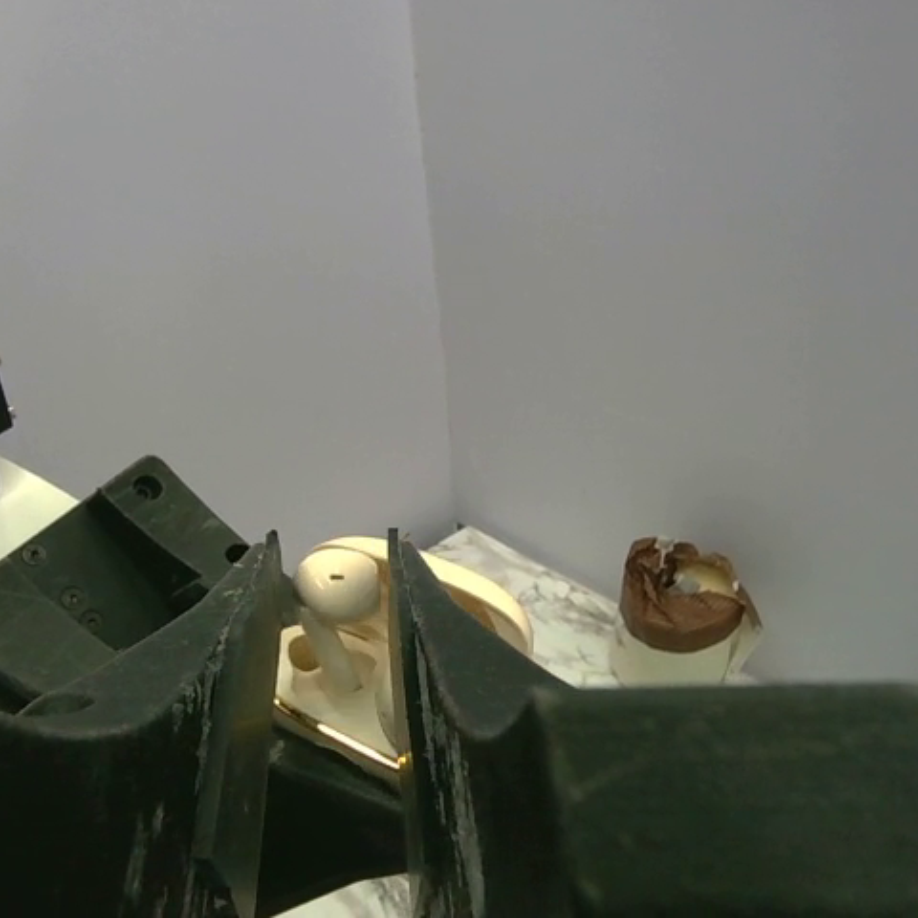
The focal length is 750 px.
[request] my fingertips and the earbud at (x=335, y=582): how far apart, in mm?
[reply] 6 mm
